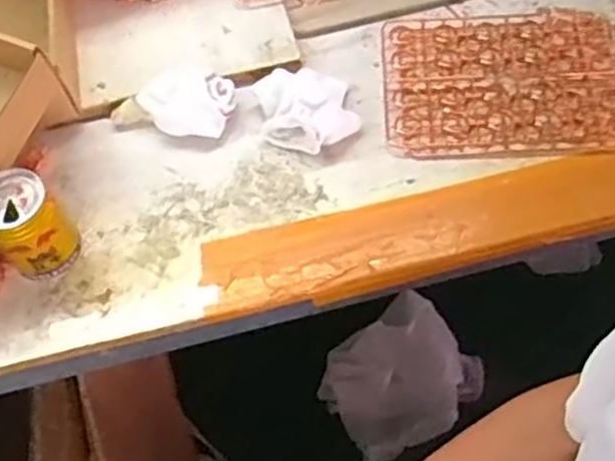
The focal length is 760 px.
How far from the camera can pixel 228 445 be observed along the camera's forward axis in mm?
1201

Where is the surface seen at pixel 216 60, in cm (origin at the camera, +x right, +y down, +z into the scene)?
(-9.2, -17.1, 76.6)

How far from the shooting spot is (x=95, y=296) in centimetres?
67.2

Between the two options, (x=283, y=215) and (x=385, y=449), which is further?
(x=385, y=449)

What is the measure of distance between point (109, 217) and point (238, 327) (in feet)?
0.52

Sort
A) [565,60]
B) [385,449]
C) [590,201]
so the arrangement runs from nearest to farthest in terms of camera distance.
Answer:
1. [590,201]
2. [565,60]
3. [385,449]

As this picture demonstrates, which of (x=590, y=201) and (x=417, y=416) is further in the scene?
(x=417, y=416)

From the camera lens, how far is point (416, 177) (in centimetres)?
70.5

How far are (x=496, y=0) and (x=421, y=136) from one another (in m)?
0.19

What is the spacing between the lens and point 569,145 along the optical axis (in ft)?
2.31

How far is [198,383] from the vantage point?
1.22m

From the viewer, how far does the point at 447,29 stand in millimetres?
777

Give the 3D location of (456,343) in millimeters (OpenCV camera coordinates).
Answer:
(232, 176, 1186)

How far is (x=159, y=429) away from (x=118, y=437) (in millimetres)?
67

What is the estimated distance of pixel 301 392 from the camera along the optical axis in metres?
1.22

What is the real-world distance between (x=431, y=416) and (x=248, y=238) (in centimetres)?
59.4

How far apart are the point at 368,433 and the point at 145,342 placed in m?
0.60

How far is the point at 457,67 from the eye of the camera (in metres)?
0.75

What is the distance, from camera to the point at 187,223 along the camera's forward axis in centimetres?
70.1

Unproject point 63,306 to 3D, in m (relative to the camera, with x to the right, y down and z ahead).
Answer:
(-0.212, 0.066, 0.668)

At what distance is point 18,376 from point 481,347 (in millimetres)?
775

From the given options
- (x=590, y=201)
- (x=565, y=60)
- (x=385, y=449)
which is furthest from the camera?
(x=385, y=449)
